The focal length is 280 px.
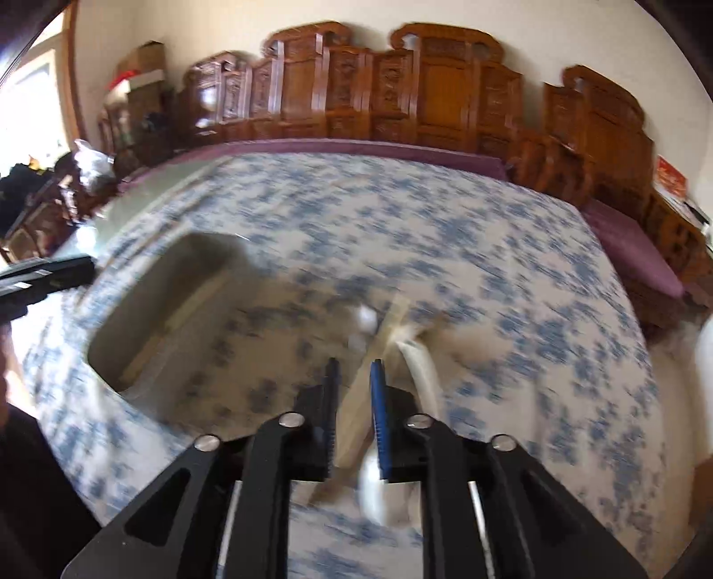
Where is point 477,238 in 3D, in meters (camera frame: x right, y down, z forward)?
(0.178, -0.090, 0.364)

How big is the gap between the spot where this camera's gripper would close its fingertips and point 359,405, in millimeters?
87

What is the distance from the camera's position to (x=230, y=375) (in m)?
0.224

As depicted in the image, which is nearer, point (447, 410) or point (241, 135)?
point (447, 410)

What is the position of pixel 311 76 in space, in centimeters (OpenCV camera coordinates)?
(-21.4, -111.3, 101.3)

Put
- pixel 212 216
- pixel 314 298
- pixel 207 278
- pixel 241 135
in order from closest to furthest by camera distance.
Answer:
pixel 314 298
pixel 207 278
pixel 212 216
pixel 241 135

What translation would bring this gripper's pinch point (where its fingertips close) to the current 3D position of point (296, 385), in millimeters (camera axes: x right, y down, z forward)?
(-50, 35, 90)

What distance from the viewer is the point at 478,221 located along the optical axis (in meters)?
0.398

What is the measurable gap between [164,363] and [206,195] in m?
0.455

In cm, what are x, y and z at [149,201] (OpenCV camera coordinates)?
(-53.5, -25.7, 53.3)

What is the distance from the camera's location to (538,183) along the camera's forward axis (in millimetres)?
595

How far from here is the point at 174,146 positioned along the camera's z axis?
139.6 centimetres

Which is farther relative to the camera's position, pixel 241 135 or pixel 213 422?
pixel 241 135

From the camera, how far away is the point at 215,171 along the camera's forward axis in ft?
1.982

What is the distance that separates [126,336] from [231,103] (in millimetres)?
1617

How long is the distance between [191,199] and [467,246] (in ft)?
1.814

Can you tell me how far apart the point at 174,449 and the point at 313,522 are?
13.0cm

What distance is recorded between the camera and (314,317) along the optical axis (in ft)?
0.885

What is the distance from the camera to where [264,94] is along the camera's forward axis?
1.126 meters

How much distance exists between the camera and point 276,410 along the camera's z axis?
0.665 ft

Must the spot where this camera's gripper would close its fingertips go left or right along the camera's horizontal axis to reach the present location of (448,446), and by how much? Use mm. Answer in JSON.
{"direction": "right", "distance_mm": 26}

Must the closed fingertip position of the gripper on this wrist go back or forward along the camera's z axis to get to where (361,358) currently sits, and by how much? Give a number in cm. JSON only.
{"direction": "forward", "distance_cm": 10.8}

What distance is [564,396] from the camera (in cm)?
19.5

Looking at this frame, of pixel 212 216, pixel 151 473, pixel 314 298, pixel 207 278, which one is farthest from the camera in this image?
pixel 212 216

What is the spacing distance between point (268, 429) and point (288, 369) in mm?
162

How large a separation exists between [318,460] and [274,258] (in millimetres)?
299

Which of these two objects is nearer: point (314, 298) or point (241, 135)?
point (314, 298)
